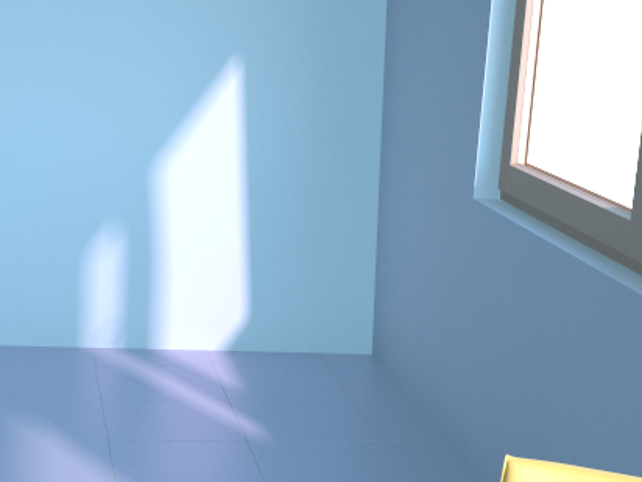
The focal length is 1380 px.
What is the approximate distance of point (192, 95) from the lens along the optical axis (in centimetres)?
460

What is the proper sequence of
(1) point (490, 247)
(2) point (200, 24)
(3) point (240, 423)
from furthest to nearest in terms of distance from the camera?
(2) point (200, 24)
(3) point (240, 423)
(1) point (490, 247)

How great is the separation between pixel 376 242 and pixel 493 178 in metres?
1.04

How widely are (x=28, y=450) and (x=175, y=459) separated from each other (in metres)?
0.40

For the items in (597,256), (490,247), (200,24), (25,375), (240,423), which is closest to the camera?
(597,256)

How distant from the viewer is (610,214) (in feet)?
10.1

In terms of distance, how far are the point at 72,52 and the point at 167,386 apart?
1.14 meters

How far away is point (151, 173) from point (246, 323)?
1.99 ft

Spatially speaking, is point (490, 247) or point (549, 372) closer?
point (549, 372)

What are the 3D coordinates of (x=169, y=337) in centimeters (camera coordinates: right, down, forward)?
(-52, 33, 468)

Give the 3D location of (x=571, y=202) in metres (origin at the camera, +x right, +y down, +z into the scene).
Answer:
(0.58, -0.09, 3.27)

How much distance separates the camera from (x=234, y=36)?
4.62 m

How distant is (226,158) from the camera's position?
15.2 ft

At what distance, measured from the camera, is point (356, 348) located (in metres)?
4.79

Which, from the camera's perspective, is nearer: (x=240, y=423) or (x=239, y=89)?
(x=240, y=423)

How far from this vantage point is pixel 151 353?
4.63m

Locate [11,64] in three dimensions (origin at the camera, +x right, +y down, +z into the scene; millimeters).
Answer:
(-1009, -575, 4469)

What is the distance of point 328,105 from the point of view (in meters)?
4.70

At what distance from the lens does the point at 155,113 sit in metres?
4.58

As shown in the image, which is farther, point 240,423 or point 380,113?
point 380,113

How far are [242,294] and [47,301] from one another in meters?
0.66

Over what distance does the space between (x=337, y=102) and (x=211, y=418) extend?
1.26m

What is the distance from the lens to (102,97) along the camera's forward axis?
4.54 meters
